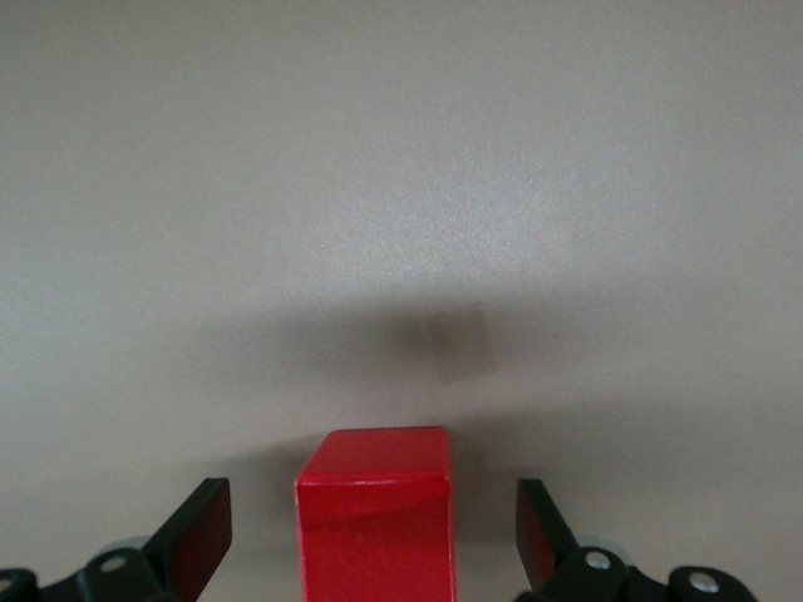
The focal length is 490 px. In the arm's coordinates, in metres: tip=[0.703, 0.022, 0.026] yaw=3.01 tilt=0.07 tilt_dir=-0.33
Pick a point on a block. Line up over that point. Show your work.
Block: at (374, 502)
Spot straight below the gripper: (374, 490)
Gap right in the image ≈ 0.002 m
Gap up in the image ≈ 0.002 m
Image right, in the arm's axes = (cos(yaw), sin(yaw)) = (cos(3.01), sin(3.01)) = (-0.991, 0.131)
Image up, in the arm's axes = (-sin(yaw), cos(yaw)) = (-0.131, -0.991)
Move = gap right × image right + gap up × image up = 0.002 × (-0.991, 0.131) + 0.002 × (-0.131, -0.991) = (-0.002, -0.002) m
New position = tip + move = (0.703, 0.022) + (-0.002, -0.002) = (0.701, 0.020) m
Distance to move = √((-0.002)² + (-0.002)²) = 0.003 m
Lined up before moving (within 0.02 m)? 0.003 < 0.02, so yes
